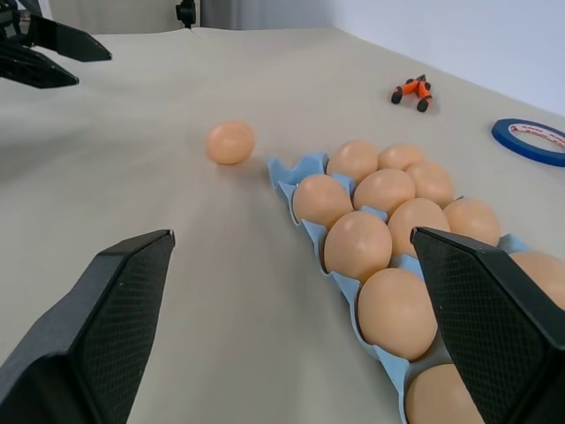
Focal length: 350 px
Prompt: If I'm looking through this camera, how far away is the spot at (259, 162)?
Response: That's 0.342 m.

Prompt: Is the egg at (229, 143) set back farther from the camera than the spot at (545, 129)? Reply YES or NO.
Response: NO

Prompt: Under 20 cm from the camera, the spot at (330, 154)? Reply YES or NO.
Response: NO

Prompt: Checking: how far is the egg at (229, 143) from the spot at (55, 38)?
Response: Around 0.185 m, point to point.

